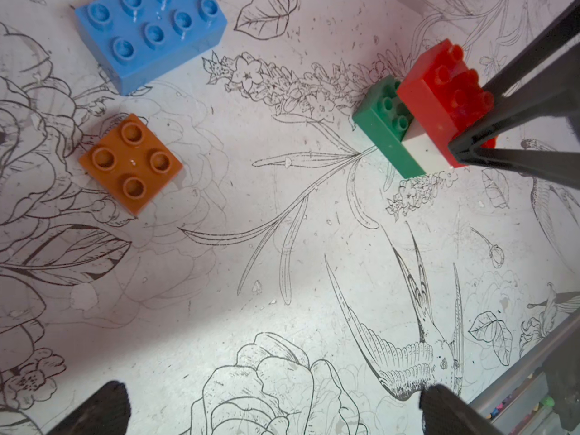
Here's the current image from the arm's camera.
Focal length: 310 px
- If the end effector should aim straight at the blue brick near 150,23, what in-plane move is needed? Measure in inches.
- Needs 2.3 in left and 4.1 in up to point at the blue brick near 150,23.
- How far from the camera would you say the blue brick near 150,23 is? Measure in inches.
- 5.5 in or so.
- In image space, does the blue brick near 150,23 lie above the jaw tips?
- Yes.
